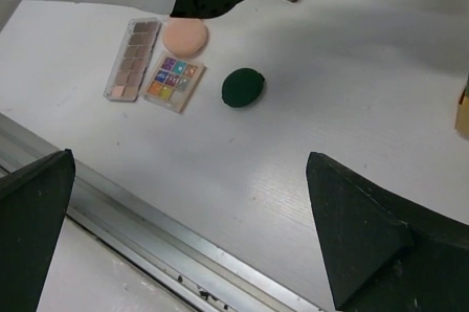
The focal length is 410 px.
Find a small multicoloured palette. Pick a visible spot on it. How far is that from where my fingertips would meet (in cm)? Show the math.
Where the fingertips would meet: at (187, 161), depth ≈ 14.9 cm
Small multicoloured palette: at (170, 88), depth ≈ 53.6 cm
Forward = object depth - fingertip depth = 53.6 - 14.9 = 38.7 cm
Right of the fingertips ≈ -3.8 cm
Down from the fingertips ≈ -4.6 cm
Distance = sqrt(forward^2 + right^2 + down^2) = sqrt(38.7^2 + (-3.8)^2 + (-4.6)^2) = 39.2 cm
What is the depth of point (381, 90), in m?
0.420
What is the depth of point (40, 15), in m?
0.746
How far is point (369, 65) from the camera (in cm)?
43.7
